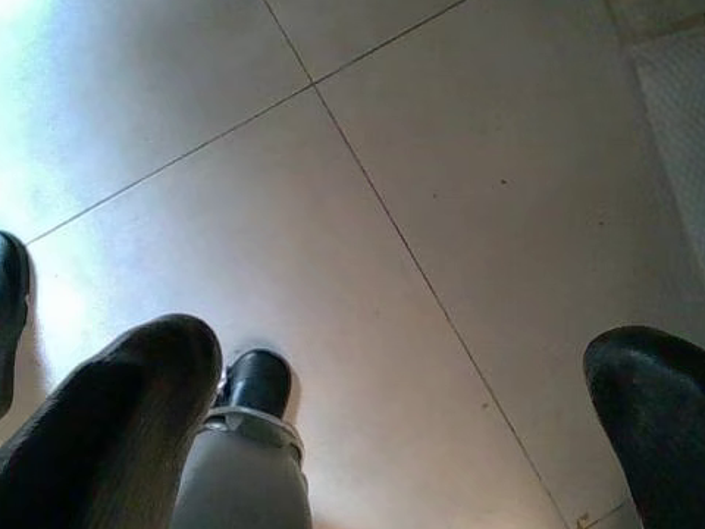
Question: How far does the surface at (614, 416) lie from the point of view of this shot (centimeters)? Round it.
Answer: 9 centimeters

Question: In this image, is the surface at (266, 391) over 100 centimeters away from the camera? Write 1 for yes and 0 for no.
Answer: 0

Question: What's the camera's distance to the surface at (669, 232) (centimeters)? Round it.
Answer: 66 centimeters

